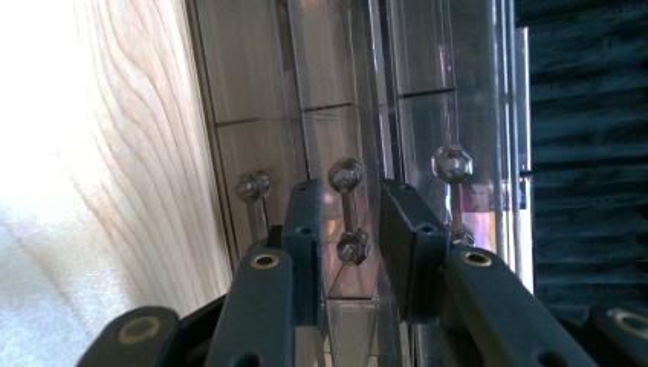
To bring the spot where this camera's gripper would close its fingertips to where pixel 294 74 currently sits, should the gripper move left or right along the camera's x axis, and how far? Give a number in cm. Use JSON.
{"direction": "left", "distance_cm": 1.9}

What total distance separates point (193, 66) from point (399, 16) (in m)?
0.075

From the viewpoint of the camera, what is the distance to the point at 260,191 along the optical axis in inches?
4.66

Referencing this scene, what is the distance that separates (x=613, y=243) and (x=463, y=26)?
221.4 cm

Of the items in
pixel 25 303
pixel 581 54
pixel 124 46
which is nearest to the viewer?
pixel 25 303

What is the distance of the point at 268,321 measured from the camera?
0.053 meters

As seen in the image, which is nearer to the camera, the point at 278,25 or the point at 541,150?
the point at 278,25

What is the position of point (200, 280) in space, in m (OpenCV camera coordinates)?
(-0.044, 0.035, 0.119)

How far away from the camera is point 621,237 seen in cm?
170.1

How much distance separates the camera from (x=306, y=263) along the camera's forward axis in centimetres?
7.4

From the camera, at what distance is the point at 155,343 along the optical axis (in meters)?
0.050

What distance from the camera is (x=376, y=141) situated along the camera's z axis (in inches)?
4.29

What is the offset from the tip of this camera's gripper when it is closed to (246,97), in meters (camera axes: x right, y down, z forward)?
(-0.036, -0.038, 0.008)

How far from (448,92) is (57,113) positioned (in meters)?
0.105

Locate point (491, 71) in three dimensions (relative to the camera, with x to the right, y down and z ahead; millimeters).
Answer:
(51, -34, 100)

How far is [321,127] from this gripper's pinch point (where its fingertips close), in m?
0.028

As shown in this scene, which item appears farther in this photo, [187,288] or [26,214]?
[187,288]

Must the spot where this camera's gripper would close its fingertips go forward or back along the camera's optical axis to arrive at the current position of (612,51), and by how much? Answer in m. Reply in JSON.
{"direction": "forward", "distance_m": 1.404}

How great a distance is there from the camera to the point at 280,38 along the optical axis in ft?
0.373

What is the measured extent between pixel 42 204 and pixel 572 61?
2.016 meters

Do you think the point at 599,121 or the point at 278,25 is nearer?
the point at 278,25

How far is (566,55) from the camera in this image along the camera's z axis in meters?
1.554

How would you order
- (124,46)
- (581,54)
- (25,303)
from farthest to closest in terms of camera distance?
(581,54) > (124,46) > (25,303)

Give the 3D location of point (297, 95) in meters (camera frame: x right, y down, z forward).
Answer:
(-0.009, -0.031, 0.116)

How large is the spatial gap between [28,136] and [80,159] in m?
0.012

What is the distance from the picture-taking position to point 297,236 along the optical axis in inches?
2.88

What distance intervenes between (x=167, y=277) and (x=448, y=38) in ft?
0.377
